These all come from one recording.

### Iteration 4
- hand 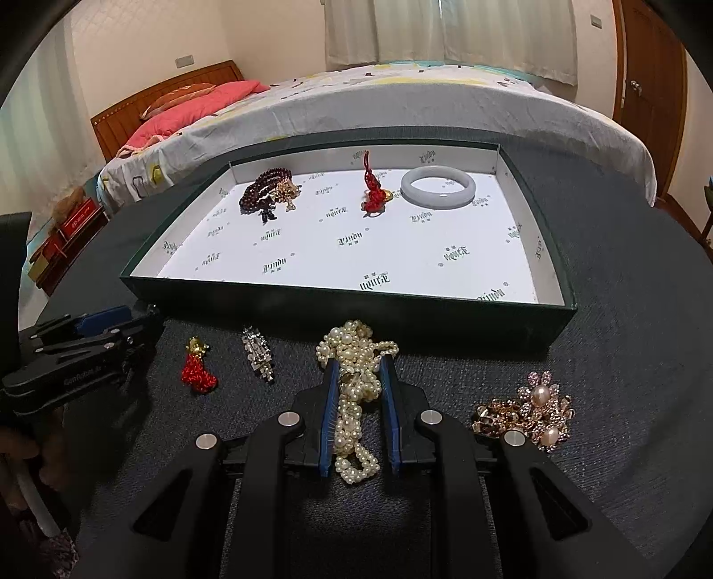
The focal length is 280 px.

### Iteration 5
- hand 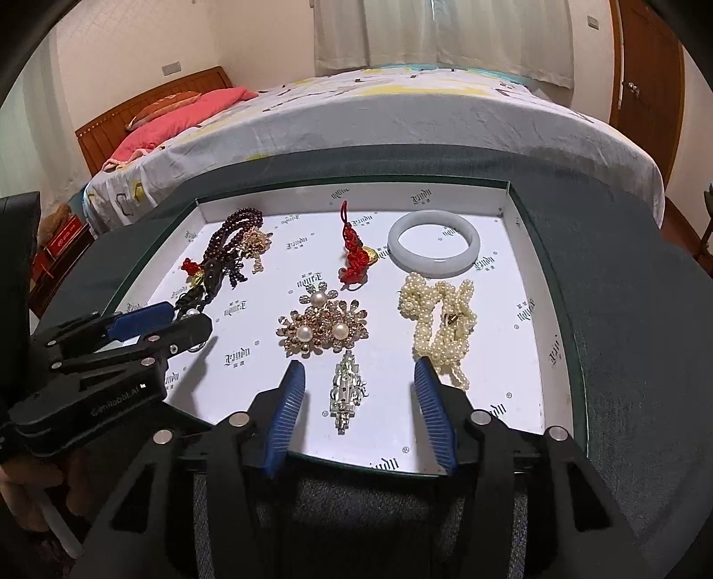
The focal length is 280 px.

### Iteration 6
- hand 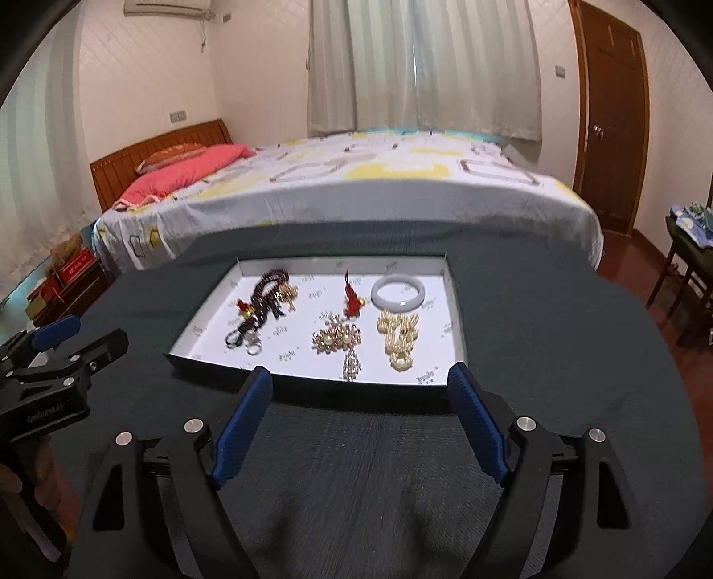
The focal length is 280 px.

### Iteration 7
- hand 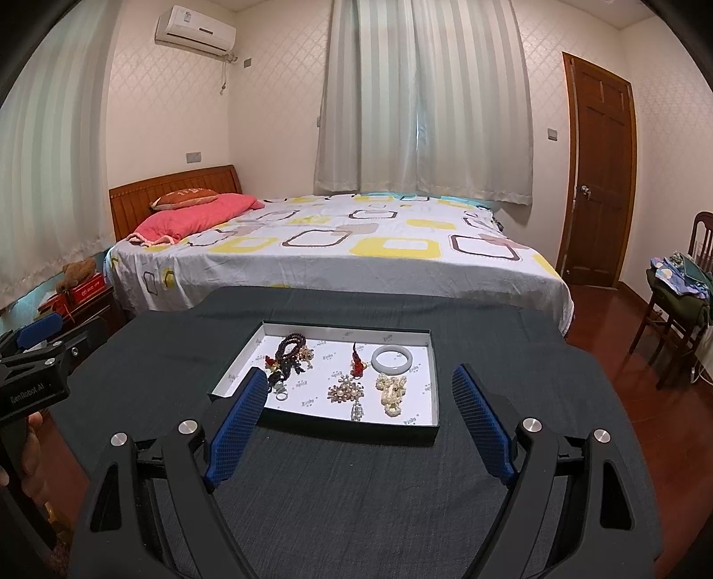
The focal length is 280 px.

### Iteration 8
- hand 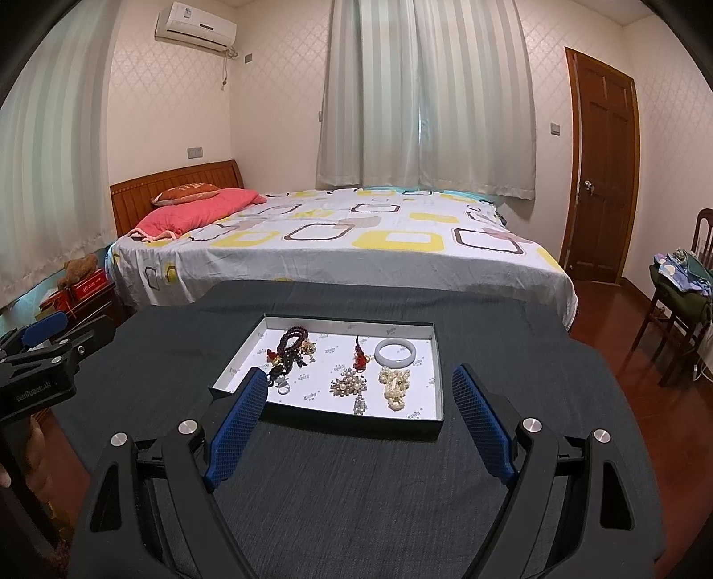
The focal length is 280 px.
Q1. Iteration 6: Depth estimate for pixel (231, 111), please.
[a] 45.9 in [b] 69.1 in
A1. b

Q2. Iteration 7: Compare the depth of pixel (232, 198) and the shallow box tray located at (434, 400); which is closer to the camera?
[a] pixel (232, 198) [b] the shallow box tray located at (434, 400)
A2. b

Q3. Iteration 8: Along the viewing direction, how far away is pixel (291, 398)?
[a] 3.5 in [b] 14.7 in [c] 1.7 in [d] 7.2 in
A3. b

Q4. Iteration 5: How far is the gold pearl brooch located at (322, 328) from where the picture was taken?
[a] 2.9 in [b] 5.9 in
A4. b

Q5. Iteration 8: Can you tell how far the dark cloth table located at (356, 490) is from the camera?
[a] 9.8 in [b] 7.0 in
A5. a

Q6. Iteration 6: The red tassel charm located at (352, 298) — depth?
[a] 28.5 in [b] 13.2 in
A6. b

